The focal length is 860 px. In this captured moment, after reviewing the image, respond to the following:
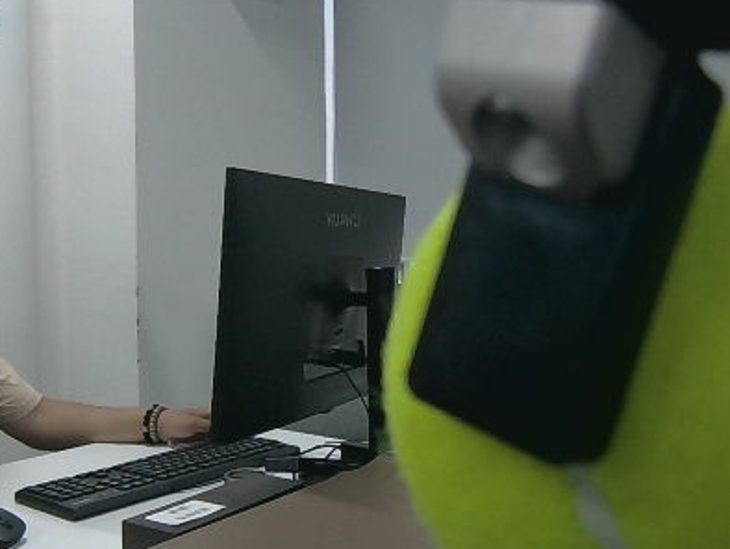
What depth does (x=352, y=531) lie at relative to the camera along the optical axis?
78.0 cm

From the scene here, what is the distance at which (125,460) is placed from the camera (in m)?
1.422

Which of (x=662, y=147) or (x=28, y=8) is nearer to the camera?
(x=662, y=147)

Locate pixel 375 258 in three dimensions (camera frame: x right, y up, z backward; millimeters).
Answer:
(16, 24, -1322)

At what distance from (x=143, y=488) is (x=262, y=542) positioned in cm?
51.2

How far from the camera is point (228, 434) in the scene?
0.993 metres

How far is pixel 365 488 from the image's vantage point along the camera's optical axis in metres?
0.918

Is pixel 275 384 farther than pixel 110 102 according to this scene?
No

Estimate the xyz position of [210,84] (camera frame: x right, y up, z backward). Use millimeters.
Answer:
(-443, 543, -2528)

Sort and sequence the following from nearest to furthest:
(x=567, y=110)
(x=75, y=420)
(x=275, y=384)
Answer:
(x=567, y=110) < (x=275, y=384) < (x=75, y=420)

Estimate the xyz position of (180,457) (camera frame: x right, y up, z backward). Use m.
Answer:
(-0.293, -0.291, -1.361)

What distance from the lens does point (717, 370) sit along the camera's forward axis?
0.278 feet

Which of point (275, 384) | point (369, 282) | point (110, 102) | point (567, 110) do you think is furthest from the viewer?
point (110, 102)

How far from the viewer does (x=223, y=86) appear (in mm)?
2574

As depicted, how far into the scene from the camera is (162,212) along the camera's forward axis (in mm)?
2368

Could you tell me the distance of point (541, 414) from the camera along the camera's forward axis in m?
0.083

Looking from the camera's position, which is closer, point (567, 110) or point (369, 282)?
point (567, 110)

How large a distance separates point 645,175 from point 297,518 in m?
0.789

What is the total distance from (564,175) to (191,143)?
2465 mm

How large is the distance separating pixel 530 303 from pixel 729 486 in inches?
1.13

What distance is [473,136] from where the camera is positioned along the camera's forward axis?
0.080 metres

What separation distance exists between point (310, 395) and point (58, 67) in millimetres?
1631

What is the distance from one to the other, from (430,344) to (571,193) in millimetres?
22
